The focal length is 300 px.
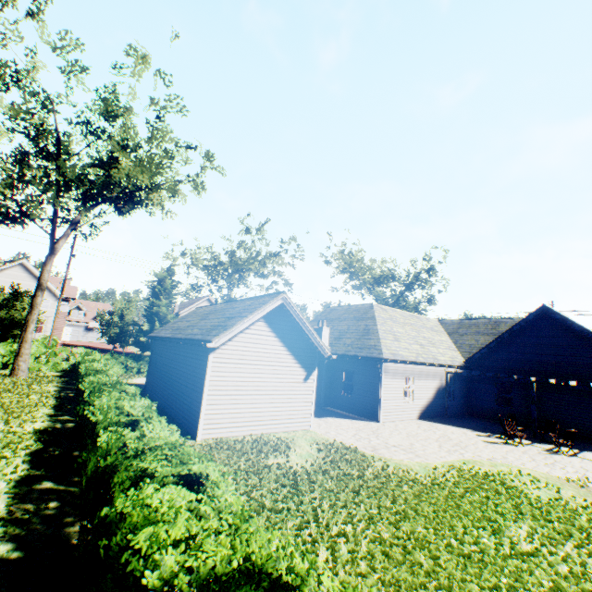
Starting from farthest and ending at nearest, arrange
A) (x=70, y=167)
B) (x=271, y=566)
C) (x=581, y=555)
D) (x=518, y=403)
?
(x=518, y=403) → (x=70, y=167) → (x=581, y=555) → (x=271, y=566)

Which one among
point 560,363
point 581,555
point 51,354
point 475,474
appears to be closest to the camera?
point 581,555

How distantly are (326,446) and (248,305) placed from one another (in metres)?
6.48

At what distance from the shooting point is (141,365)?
26812 millimetres

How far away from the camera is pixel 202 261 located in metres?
35.7

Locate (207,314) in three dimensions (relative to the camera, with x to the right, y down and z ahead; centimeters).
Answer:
(-479, 103, 1606)

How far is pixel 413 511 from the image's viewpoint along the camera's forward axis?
6738 mm

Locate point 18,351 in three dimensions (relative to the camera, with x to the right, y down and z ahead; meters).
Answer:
(-17.92, 3.61, 19.08)

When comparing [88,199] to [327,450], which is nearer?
[327,450]

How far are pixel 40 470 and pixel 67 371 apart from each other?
21681 millimetres

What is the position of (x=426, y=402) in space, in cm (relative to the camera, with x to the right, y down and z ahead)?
(834, 681, 1886)

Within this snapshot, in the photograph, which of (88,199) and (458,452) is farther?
(88,199)

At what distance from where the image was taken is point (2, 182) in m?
17.1

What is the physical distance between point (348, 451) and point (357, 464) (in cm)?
97

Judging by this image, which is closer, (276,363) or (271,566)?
(271,566)

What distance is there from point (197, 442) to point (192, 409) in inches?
56.4

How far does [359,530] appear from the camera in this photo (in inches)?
232

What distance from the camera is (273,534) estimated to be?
277 centimetres

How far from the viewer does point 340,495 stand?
24.0ft

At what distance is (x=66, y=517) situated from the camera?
5258mm

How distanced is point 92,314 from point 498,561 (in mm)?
67394

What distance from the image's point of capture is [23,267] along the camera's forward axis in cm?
4325

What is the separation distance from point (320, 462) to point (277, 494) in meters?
2.58
